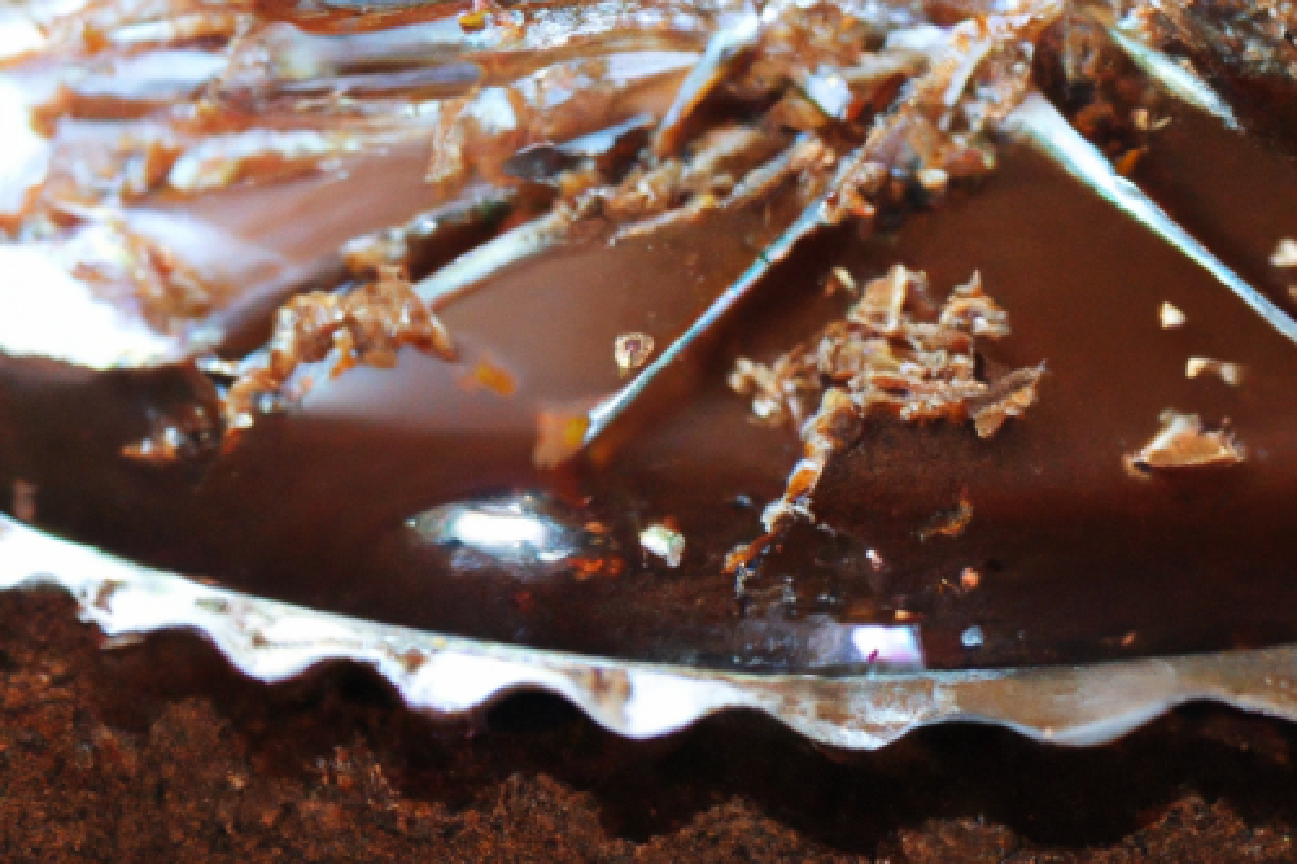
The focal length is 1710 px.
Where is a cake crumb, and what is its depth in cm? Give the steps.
Location: (1186, 447)
Opposite edges: (1124, 460), (1236, 442)
Apparent size = sqrt((1236 - 1124)^2 + (460 - 442)^2) = 113 px
True size: about 1.1 cm
Distance from the camera = focal length * true size / apparent size = 1710 * 1.1 / 113 = 16.6 cm
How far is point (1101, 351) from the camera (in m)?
0.168
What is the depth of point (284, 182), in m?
0.185
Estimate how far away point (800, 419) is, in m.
0.169
